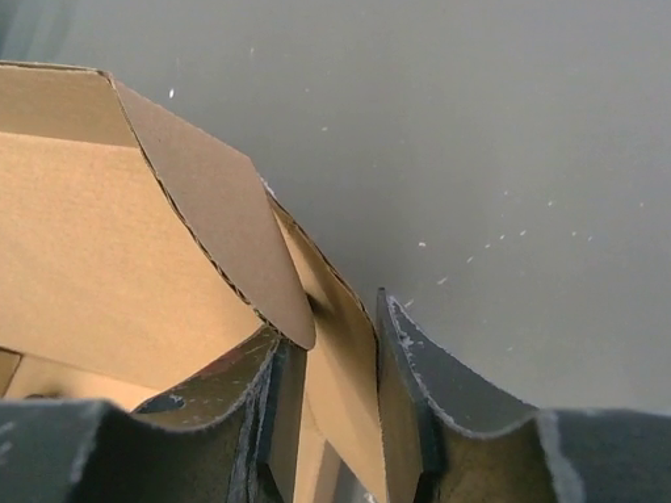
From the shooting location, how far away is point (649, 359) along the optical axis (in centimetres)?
30.2

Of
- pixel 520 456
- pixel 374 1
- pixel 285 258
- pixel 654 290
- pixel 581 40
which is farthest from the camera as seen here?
pixel 374 1

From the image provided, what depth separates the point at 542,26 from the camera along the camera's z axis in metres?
0.38

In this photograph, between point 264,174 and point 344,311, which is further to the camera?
point 264,174

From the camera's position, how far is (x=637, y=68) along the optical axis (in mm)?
357

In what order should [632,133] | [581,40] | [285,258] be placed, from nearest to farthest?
[285,258] → [632,133] → [581,40]

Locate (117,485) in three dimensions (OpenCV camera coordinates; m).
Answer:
(-0.014, 0.015, 0.035)

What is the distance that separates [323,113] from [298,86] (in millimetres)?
35

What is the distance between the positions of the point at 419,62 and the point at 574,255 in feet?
0.61

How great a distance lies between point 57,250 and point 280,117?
23.8 cm

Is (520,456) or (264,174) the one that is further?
(264,174)

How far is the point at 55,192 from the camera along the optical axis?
17.0cm

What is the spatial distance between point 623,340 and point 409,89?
0.755 feet

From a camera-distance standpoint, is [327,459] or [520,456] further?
[327,459]

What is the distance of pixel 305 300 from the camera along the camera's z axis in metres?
0.14

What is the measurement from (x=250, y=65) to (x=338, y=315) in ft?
1.11

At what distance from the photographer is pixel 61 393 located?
371 mm

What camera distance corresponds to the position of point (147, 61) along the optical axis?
45.1 cm

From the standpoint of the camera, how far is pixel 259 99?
41.5cm

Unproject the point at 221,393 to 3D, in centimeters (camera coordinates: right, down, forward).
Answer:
(-1.8, 2.2, 8.1)

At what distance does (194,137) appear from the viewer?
0.399 ft

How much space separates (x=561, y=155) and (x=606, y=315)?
113 millimetres

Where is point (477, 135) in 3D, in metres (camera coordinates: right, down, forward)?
(0.103, -0.084, 0.367)
